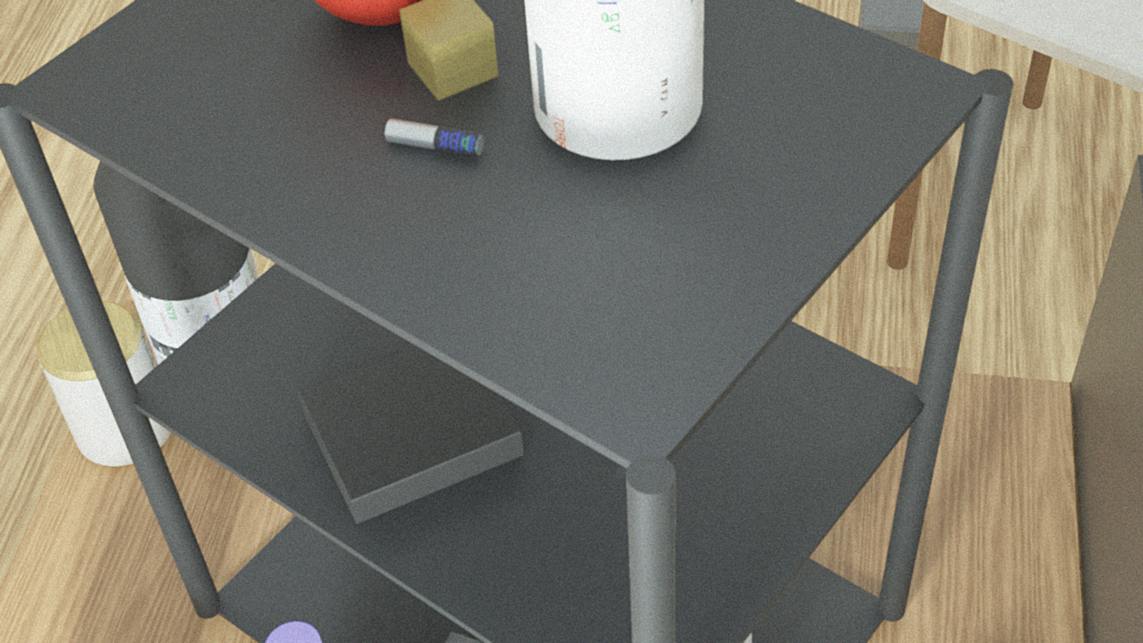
Operator: Which one is deeper in the image, the battery located at <434, 137> or the box located at <406, 429>?
Robot: the box
Operator: which one is more distant the block located at <449, 45> or point <886, 219>
Robot: point <886, 219>
Operator: 54 centimetres — is point <180, 460> closer than that to the camera?
Robot: no
Operator: Can you measure the block located at <449, 45> to point <279, 25>?
Robot: 11 centimetres
Operator: camera to point <124, 498> distance pls
Robot: 121 centimetres
Operator: Say the depth of point <840, 309>.
Robot: 213 centimetres
